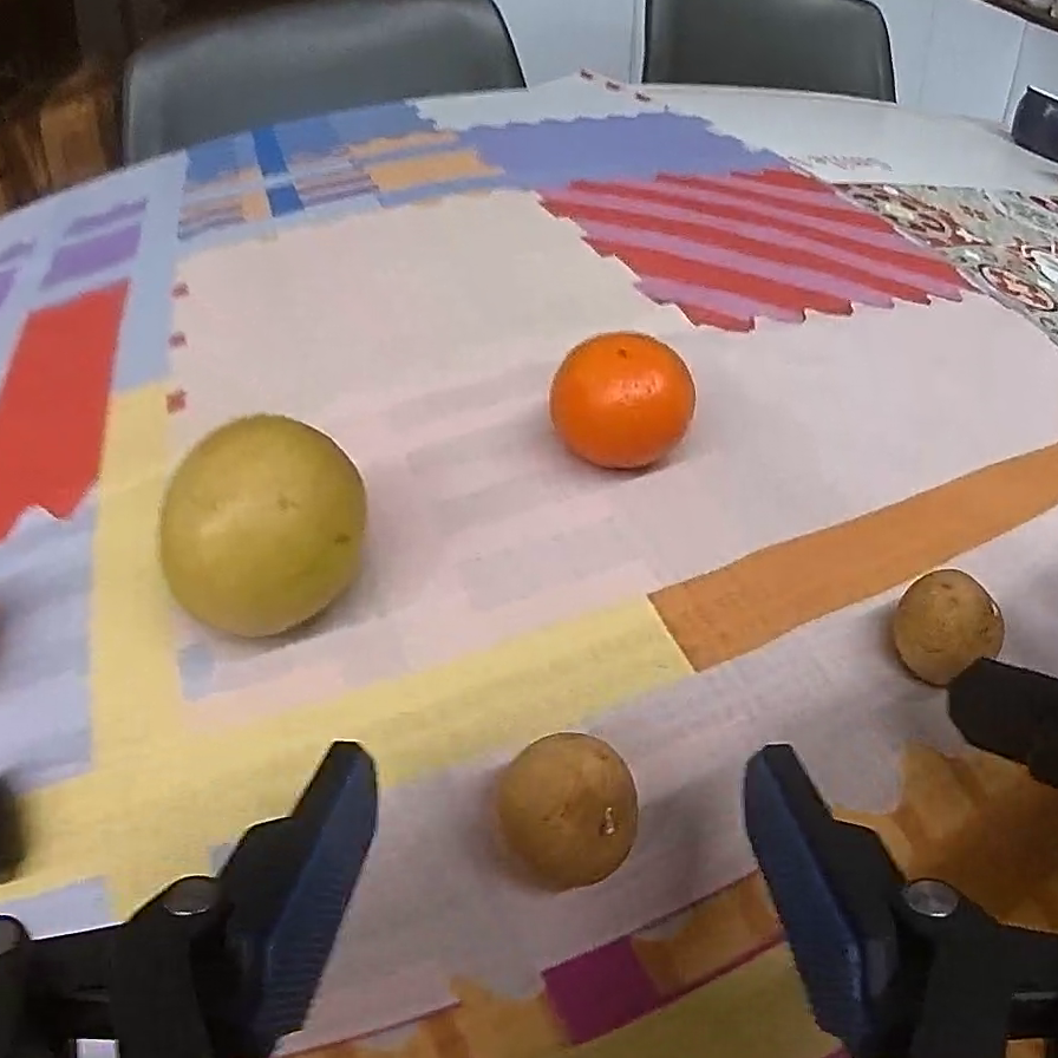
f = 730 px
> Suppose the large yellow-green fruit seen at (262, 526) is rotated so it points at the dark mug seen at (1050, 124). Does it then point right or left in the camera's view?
right
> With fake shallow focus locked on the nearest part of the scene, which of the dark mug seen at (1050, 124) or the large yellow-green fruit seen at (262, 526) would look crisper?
the large yellow-green fruit
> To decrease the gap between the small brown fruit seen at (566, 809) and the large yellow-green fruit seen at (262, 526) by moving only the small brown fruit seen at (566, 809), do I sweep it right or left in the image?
left
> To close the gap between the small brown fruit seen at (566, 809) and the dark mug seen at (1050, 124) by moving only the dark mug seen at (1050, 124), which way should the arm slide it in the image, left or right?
left
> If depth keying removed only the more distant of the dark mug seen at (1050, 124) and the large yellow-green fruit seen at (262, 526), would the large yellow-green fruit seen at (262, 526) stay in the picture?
yes
